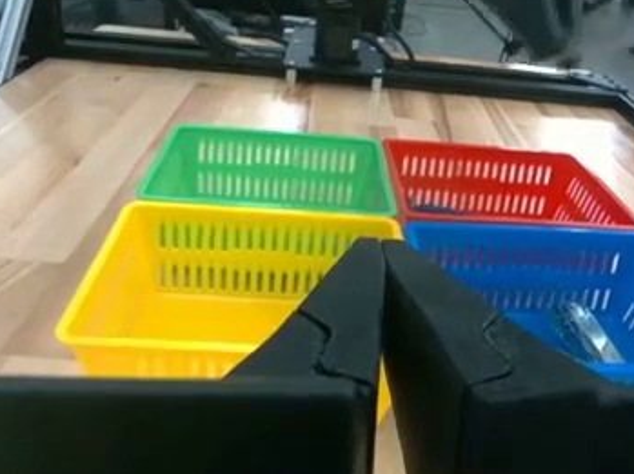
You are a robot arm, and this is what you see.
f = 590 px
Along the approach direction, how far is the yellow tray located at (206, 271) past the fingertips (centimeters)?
20.0 cm

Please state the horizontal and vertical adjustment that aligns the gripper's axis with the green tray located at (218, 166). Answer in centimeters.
Left by 9.7 cm, down by 10.3 cm

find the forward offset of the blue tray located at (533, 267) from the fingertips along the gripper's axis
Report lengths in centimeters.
20.9 cm

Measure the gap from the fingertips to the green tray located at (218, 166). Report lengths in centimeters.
34.5 cm

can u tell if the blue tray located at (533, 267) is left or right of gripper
Right

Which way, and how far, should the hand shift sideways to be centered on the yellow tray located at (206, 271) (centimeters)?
Left by 8.4 cm

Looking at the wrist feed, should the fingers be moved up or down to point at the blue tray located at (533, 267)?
Down

